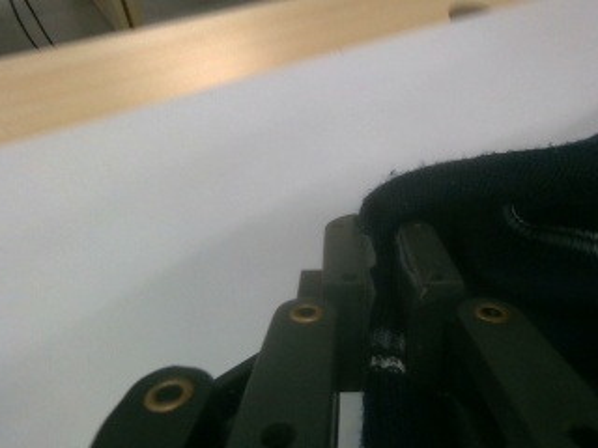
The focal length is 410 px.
Q: What's the z-distance of pixel (294, 116) from the camera?
A. 41.4 centimetres B. 79.4 centimetres C. 21.6 centimetres D. 11.2 centimetres
A: C. 21.6 centimetres
Q: What's the z-distance of pixel (561, 213) from the camera?
A. 14.4 centimetres B. 3.3 centimetres C. 6.9 centimetres
A: A. 14.4 centimetres
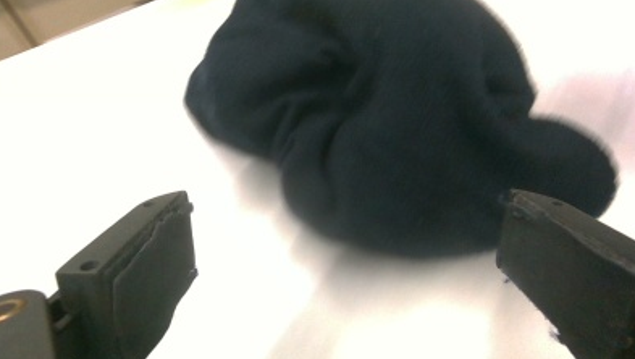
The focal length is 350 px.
Q: What's the z-distance of pixel (96, 68) from the camera?
A. 28.2 centimetres B. 6.9 centimetres C. 13.9 centimetres
A: A. 28.2 centimetres
Q: What's the z-distance of pixel (395, 198) from the camera?
A. 13.0 centimetres B. 27.6 centimetres C. 124.8 centimetres D. 58.7 centimetres
A: A. 13.0 centimetres
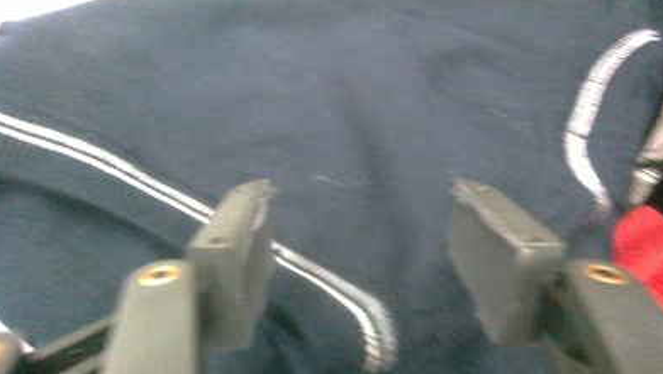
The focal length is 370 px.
Q: What's the z-distance of pixel (2, 347) from the camera?
A. 2.9 centimetres B. 5.6 centimetres
A: B. 5.6 centimetres
Q: What's the z-distance of pixel (436, 187) from the camera?
A. 6.7 centimetres B. 10.8 centimetres C. 4.2 centimetres D. 17.4 centimetres
A: D. 17.4 centimetres
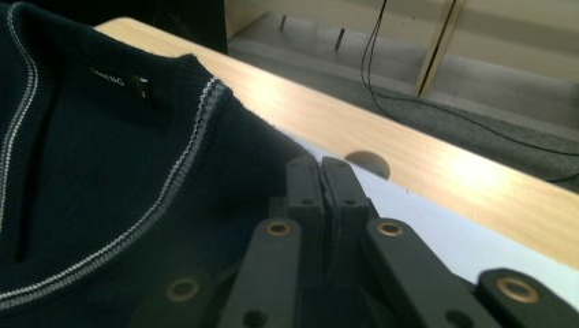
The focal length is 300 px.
Q: What's the z-distance of pixel (265, 172) from the camera?
A. 14.5 centimetres B. 7.4 centimetres
A: A. 14.5 centimetres
Q: What's the z-distance of pixel (430, 257) from the camera?
A. 6.2 centimetres B. 12.6 centimetres
A: A. 6.2 centimetres
